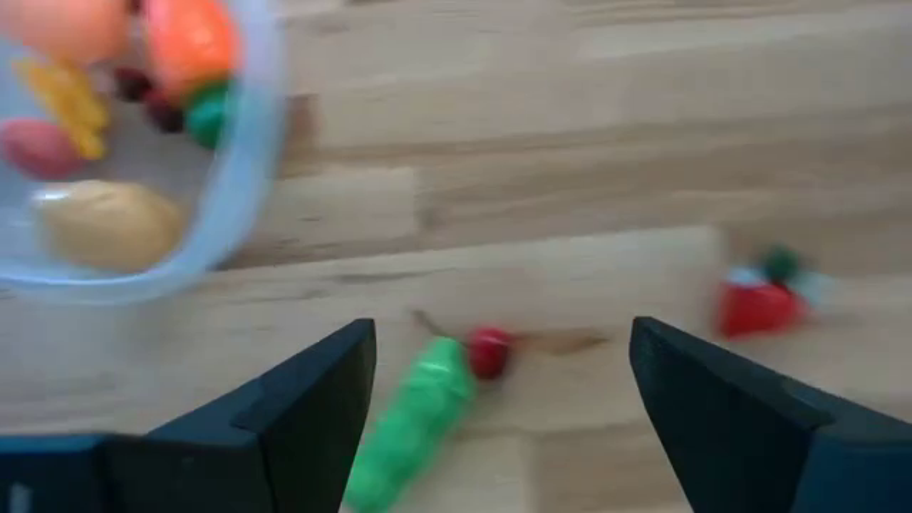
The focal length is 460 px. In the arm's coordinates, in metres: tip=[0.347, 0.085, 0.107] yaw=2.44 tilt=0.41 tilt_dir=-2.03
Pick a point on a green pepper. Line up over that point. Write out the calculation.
Green pepper: at (415, 422)
Going straight down, the gripper lands at: (504, 305)
Gap right in the image ≈ -0.037 m
Gap up in the image ≈ -0.049 m
Image right, in the arm's axes = (cos(yaw), sin(yaw)) = (cos(2.44), sin(2.44)) = (-0.764, 0.645)
Image up, in the arm's axes = (-sin(yaw), cos(yaw)) = (-0.645, -0.764)
Move = gap right * image right + gap up * image up = -0.037 * (-0.764, 0.645) + (-0.049) * (-0.645, -0.764) = (0.060, 0.014) m
New position = tip + move = (0.347, 0.085) + (0.060, 0.014) = (0.407, 0.099) m
Distance to move = sqrt(0.060^2 + 0.014^2) = 0.062 m
Lined up before the move (within 0.02 m)? 0.062 >= 0.02, so no
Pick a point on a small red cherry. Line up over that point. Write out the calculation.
Small red cherry: at (488, 351)
Going straight down, the gripper lands at: (504, 305)
Gap right in the image ≈ -0.007 m
Gap up in the image ≈ -0.019 m
Image right, in the arm's axes = (cos(yaw), sin(yaw)) = (cos(2.44), sin(2.44)) = (-0.764, 0.645)
Image up, in the arm's axes = (-sin(yaw), cos(yaw)) = (-0.645, -0.764)
Move = gap right * image right + gap up * image up = -0.007 * (-0.764, 0.645) + (-0.019) * (-0.645, -0.764) = (0.018, 0.010) m
New position = tip + move = (0.347, 0.085) + (0.018, 0.010) = (0.365, 0.095) m
Distance to move = sqrt(0.018^2 + 0.010^2) = 0.021 m
Lined up before the move (within 0.02 m)? 0.021 >= 0.02, so no
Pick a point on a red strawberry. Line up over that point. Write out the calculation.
Red strawberry: at (754, 302)
Going straight down, the gripper lands at: (504, 305)
Gap right in the image ≈ 0.105 m
Gap up in the image ≈ 0.004 m
Image right, in the arm's axes = (cos(yaw), sin(yaw)) = (cos(2.44), sin(2.44)) = (-0.764, 0.645)
Image up, in the arm's axes = (-sin(yaw), cos(yaw)) = (-0.645, -0.764)
Move = gap right * image right + gap up * image up = 0.105 * (-0.764, 0.645) + 0.004 * (-0.645, -0.764) = (-0.083, 0.065) m
New position = tip + move = (0.347, 0.085) + (-0.083, 0.065) = (0.264, 0.150) m
Distance to move = sqrt((-0.083)^2 + 0.065^2) = 0.105 m
Lined up before the move (within 0.02 m)? 0.105 >= 0.02, so no
